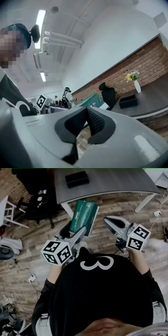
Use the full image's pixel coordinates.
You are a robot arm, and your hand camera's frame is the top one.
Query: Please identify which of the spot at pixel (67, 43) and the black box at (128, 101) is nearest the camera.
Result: The black box at (128, 101) is closer to the camera.
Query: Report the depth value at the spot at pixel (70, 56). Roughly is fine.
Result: It's about 228 centimetres away.
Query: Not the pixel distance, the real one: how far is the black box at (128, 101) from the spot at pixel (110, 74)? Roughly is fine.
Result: approx 87 centimetres
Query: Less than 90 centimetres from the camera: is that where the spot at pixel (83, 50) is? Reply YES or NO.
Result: NO
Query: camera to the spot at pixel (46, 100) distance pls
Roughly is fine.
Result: That's 18 centimetres.
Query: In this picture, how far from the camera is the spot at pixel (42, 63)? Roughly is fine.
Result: 200 centimetres from the camera.
